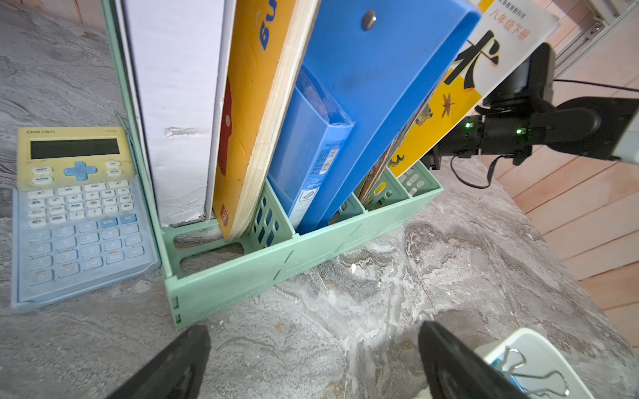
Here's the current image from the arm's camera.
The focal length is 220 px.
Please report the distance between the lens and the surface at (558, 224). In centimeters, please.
approximately 58.8 cm
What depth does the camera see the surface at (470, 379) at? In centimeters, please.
approximately 6.5 cm
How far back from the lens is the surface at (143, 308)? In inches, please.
approximately 6.9 in
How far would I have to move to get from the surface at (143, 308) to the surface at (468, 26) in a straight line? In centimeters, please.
approximately 26.8 cm
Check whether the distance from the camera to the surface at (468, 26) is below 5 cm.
no
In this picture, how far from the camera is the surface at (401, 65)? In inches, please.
approximately 4.3 in
